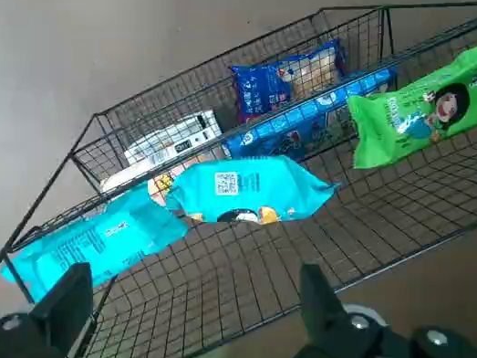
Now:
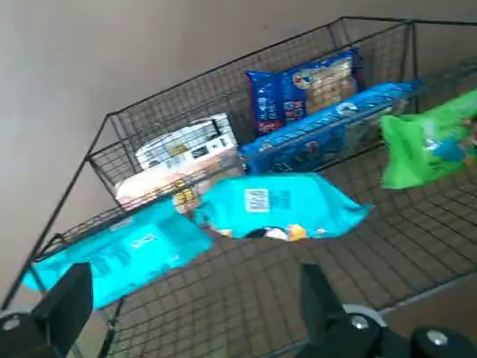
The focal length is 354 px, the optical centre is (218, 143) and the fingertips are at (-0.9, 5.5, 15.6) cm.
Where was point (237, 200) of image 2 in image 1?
[206, 184]
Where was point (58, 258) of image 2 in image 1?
[35, 250]
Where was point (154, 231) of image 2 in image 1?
[127, 218]
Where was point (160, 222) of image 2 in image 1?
[133, 209]
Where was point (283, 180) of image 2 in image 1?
[253, 163]
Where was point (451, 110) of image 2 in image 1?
[416, 87]
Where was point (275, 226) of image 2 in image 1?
[246, 209]
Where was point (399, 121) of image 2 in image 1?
[364, 99]
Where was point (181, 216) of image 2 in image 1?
[156, 204]
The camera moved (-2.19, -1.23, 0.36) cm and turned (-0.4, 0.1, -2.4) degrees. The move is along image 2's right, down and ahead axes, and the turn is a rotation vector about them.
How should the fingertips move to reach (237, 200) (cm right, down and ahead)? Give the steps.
Same point in image 1: (206, 184)
Lens distortion: small
Without the rotation = (206, 184) rotated by (0.4, -0.1, 2.4) degrees = (204, 181)
Disparity in x = 204 - 237 = -33 px
Pixels from centre = 204 - 218 = -14 px
Depth = (focal length × move right - pixels from centre × move ahead) / disparity = (354 × (-2.19) - (-14) × 0.36) / (-33) = (-775.26 - (-5.04)) / (-33) = -770.22 / (-33) = 23.3 cm
Right of the camera = (x - centre x) × depth / focal length = (237 - 218) × 23.3 / 354 = 1.3 cm
Down from the camera = (y - centre y) × depth / focal length = (200 - 143) × 23.3 / 354 = 3.8 cm
Offset = (right, down, depth) - fingertips = (1.3, 3.8, 23.3) - (-0.9, 5.5, 15.6) = (2.2, -1.7, 7.7) cm
If I closed now, would that point be between the fingertips? no
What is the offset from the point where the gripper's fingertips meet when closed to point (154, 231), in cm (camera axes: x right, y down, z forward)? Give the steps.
Same point in image 1: (127, 218)
Lens distortion: small
Without the rotation = (127, 218) rotated by (0.4, -0.1, 2.4) degrees = (123, 212)
Disparity in x = 123 - 154 = -31 px
Pixels from centre = 123 - 218 = -95 px
Depth = (focal length × move right - pixels from centre × move ahead) / disparity = (354 × (-2.19) - (-95) × 0.36) / (-31) = (-775.26 - (-34.2)) / (-31) = -741.06 / (-31) = 23.9 cm
Right of the camera = (x - centre x) × depth / focal length = (154 - 218) × 23.9 / 354 = -4.3 cm
Down from the camera = (y - centre y) × depth / focal length = (231 - 143) × 23.9 / 354 = 5.9 cm
Offset = (right, down, depth) - fingertips = (-4.3, 5.9, 23.9) - (-0.9, 5.5, 15.6) = (-3.4, 0.4, 8.3) cm
If I closed now, would that point be between the fingertips? no
